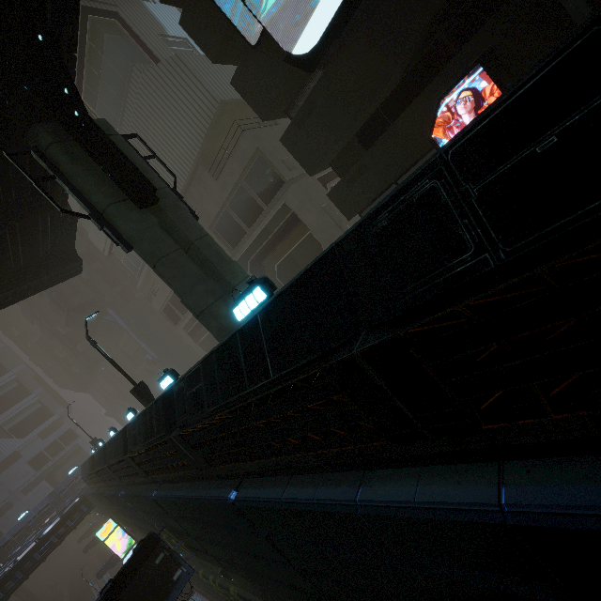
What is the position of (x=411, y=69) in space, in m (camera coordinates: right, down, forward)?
(3.89, -8.05, 10.49)

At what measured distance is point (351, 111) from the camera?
10828 millimetres

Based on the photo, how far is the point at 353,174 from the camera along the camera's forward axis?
12.0m

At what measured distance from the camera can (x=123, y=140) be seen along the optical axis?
887 centimetres

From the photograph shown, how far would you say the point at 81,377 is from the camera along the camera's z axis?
54.8 metres

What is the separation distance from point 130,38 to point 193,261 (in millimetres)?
22623

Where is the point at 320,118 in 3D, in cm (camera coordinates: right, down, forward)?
(77, -693, 1145)

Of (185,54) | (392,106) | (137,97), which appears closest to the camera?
(392,106)

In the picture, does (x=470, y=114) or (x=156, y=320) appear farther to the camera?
(x=156, y=320)

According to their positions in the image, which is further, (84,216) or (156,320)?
(156,320)

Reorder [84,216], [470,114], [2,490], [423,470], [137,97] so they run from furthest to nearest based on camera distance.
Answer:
[2,490] > [137,97] > [470,114] > [84,216] > [423,470]

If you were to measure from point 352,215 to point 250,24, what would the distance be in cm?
774

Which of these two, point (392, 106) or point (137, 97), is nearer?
point (392, 106)

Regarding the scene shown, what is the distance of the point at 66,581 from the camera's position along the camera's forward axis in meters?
55.3

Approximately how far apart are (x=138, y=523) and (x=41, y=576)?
93040 millimetres

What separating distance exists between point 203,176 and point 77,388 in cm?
5886

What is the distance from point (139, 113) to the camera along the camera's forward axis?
21.2 meters

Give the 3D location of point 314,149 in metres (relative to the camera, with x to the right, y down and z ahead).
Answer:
(0.55, -6.11, 12.18)

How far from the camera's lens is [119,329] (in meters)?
41.8

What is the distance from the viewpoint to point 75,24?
8969 mm

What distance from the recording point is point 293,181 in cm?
1850

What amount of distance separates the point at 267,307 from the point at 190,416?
3501mm

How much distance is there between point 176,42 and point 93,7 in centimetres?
574
